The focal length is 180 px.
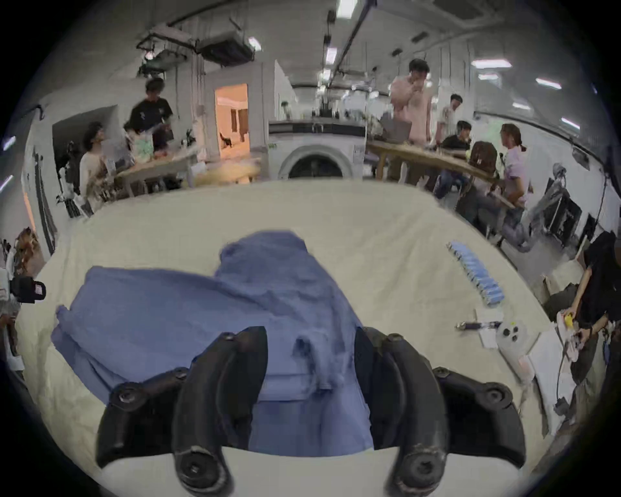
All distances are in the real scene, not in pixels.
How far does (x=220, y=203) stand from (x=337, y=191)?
1.424 feet

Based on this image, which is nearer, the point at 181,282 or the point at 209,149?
the point at 181,282

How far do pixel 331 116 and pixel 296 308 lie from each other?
2.322 metres

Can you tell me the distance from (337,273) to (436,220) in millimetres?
447

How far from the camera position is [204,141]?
4.608 meters

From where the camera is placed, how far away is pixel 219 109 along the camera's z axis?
172.47 inches

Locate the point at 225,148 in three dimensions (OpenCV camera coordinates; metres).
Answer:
(-2.996, -3.543, 5.428)

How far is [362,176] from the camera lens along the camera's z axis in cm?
108.2

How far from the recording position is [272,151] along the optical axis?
98.3 centimetres

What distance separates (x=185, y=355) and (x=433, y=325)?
1.175ft

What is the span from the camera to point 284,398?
15.5 cm

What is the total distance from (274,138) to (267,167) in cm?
18.5

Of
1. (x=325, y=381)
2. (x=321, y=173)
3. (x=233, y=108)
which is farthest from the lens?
(x=233, y=108)

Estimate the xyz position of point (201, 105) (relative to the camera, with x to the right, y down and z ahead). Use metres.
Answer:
(-3.367, -4.410, 3.834)

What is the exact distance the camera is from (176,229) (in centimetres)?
43.8

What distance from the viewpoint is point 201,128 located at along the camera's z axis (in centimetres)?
427.3

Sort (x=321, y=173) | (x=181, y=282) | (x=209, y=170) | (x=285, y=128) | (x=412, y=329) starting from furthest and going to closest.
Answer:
(x=209, y=170) > (x=321, y=173) > (x=285, y=128) > (x=181, y=282) > (x=412, y=329)

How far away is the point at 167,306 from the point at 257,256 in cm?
17.9

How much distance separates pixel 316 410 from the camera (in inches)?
5.69

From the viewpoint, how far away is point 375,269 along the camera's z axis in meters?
0.327

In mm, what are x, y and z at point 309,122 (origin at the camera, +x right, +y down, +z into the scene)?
(-8, -717, 884)

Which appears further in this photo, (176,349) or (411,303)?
(411,303)
